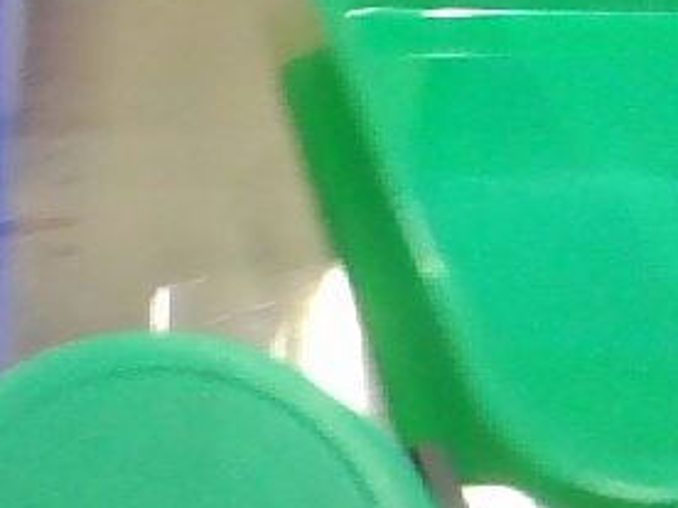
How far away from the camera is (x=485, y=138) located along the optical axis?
1.604ft

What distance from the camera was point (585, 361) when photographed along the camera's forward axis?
391mm

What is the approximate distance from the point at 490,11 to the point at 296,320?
24.6 cm

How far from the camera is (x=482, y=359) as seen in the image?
33.6cm

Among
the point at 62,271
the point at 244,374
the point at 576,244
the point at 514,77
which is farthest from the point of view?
the point at 514,77

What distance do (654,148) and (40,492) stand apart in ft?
1.45

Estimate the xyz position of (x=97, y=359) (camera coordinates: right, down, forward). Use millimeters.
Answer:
(-19, 9, 96)

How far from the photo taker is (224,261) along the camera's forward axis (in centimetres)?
40.3

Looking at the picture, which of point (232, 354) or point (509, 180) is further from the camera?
point (509, 180)

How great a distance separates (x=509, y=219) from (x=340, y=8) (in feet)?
0.38

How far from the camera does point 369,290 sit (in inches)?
15.60

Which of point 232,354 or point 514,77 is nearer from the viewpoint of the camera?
point 232,354

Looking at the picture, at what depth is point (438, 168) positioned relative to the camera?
1.533 feet

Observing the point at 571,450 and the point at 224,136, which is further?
the point at 224,136

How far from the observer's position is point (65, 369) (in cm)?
9.5

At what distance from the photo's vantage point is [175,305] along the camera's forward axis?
382 mm

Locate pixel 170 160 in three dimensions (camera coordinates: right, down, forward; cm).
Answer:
(-6.2, -3.5, 44.8)

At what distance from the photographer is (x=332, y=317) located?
1.275ft

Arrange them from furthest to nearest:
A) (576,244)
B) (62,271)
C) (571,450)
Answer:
(576,244) > (62,271) > (571,450)

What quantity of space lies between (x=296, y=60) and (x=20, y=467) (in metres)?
0.45

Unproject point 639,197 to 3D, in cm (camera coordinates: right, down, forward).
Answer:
(10.8, -2.1, 47.0)

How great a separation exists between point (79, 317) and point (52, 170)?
8.2 centimetres

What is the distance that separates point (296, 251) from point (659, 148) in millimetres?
168
